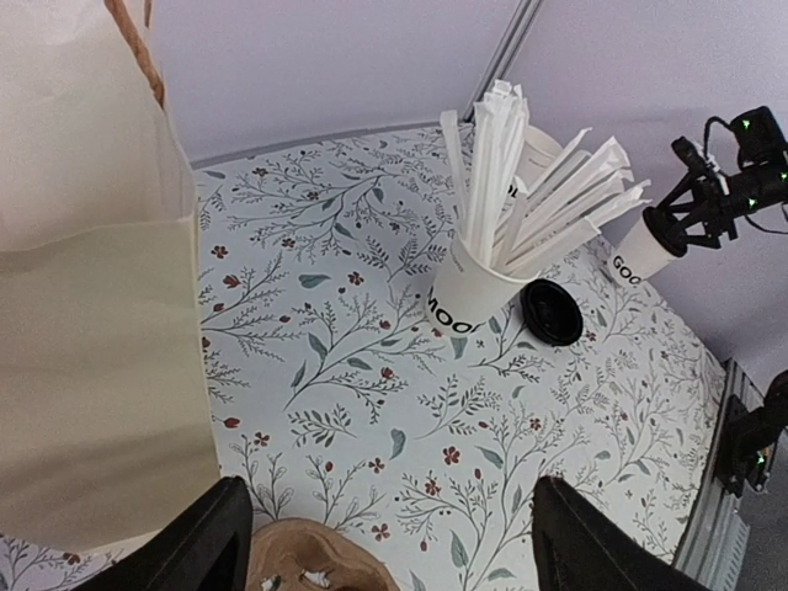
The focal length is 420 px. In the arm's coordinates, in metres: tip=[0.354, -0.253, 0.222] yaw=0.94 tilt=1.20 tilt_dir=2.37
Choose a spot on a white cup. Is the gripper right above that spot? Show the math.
White cup: pixel (469, 292)
Going straight down, the gripper lands at: (293, 557)
Error right in the picture ≈ 0.121 m
Error up in the picture ≈ 0.219 m
Picture right, in the arm's axes = (cos(yaw), sin(yaw)) = (cos(0.94), sin(0.94)) = (0.590, 0.808)
Picture up, in the arm's axes = (-sin(yaw), cos(yaw)) = (-0.808, 0.590)
Move = error right · picture right + error up · picture up = 0.121 · (0.590, 0.808) + 0.219 · (-0.808, 0.590) = (-0.106, 0.227) m
New position = tip + move = (0.354, -0.253) + (-0.106, 0.227) = (0.248, -0.026) m
Length of the move = √((-0.106)² + 0.227²) = 0.251 m
Lined up (within 0.02 m)? 0.251 ≥ 0.02, so no
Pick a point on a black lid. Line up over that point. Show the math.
Black lid: pixel (554, 319)
Going straight down, the gripper lands at: (293, 557)
Error right in the picture ≈ 0.283 m
Error up in the picture ≈ 0.277 m
Picture right, in the arm's axes = (cos(yaw), sin(yaw)) = (cos(0.94), sin(0.94)) = (0.590, 0.808)
Picture up, in the arm's axes = (-sin(yaw), cos(yaw)) = (-0.808, 0.590)
Move = error right · picture right + error up · picture up = 0.283 · (0.590, 0.808) + 0.277 · (-0.808, 0.590) = (-0.057, 0.392) m
New position = tip + move = (0.354, -0.253) + (-0.057, 0.392) = (0.297, 0.139) m
Length of the move = √((-0.057)² + 0.392²) = 0.396 m
Lined up before the move (within 0.02 m)? 0.396 ≥ 0.02, so no
